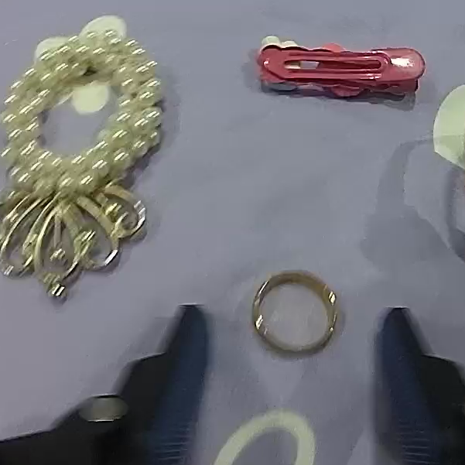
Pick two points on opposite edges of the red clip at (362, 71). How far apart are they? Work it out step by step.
Physical size ≈ 5.8 cm
Edge pixels: (257, 63), (421, 76)
Size in the image = sqrt((421 - 257)^2 + (76 - 63)^2) = 165 px
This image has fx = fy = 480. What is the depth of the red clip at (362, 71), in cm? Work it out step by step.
Distance = focal length * physical size / size in the image = 480 * 5.8 / 165 = 16.9 cm
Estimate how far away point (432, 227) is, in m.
0.15
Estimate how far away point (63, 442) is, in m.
0.07
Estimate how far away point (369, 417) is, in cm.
11.6
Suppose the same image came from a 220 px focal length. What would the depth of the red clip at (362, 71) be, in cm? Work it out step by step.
Distance = focal length * physical size / size in the image = 220 * 5.8 / 165 = 7.7 cm
